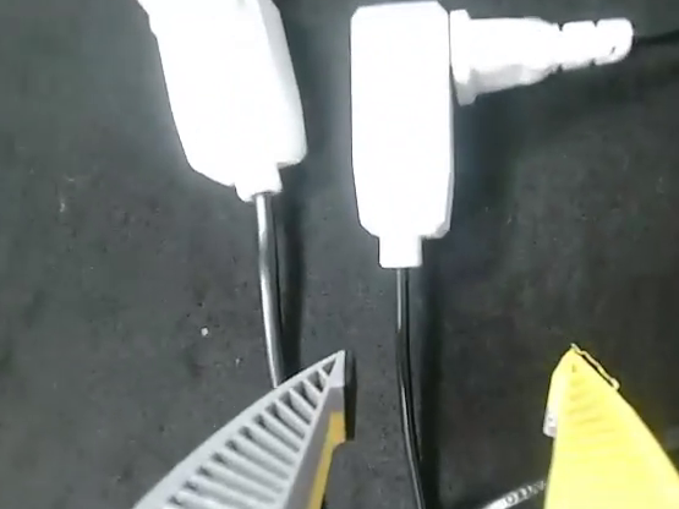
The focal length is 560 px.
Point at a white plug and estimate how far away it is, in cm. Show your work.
Pixel: (537, 48)
Edges: (450, 57), (623, 57)
Size in the image = 623 − 450 = 173 px
Physical size ≈ 3.7 cm
Depth = focal length × physical size ÷ size in the image = 560 × 3.7 ÷ 173 = 12.0 cm
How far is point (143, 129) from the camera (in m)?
0.166
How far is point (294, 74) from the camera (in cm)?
15.3
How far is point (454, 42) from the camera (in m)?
0.116
